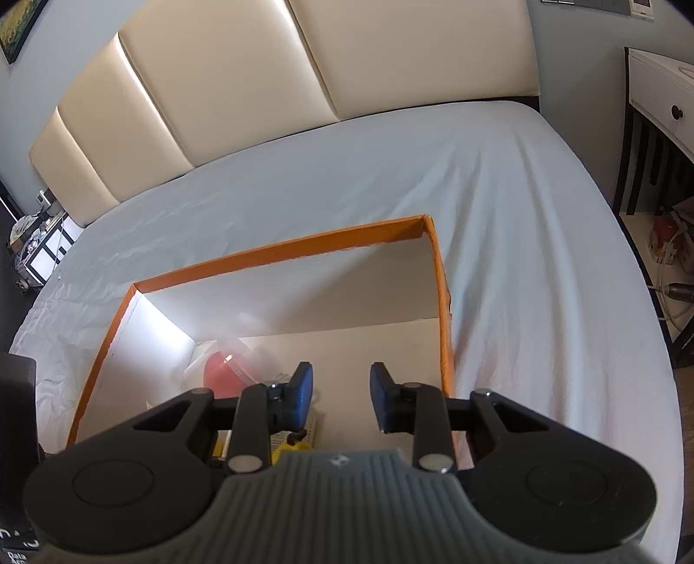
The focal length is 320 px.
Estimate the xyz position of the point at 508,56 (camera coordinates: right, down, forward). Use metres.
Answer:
(0.334, -0.476, 0.462)

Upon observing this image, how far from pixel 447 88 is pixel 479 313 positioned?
545mm

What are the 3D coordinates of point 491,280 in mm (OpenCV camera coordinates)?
(142, -11, 288)

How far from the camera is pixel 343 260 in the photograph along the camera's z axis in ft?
0.767

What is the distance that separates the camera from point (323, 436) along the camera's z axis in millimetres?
249

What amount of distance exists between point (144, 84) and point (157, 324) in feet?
2.520

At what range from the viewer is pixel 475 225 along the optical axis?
0.338 metres

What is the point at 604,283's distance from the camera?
0.237 meters

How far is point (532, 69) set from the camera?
0.471 m

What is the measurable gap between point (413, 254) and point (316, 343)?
0.457 ft

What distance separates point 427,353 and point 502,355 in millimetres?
64

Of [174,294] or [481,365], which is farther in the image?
[174,294]

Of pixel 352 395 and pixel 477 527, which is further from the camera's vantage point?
pixel 352 395

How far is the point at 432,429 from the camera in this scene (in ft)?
0.227

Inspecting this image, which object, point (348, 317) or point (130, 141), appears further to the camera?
point (130, 141)

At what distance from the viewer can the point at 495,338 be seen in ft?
0.822

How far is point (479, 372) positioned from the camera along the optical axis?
238 mm
